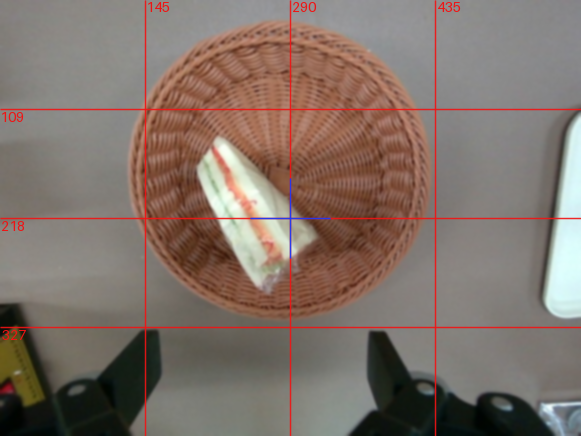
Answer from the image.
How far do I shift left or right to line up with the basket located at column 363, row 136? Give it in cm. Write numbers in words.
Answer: nine centimetres to the right
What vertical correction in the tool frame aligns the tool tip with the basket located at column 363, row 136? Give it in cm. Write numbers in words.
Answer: eleven centimetres up
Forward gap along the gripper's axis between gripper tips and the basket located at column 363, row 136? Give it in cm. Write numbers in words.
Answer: twenty-two centimetres
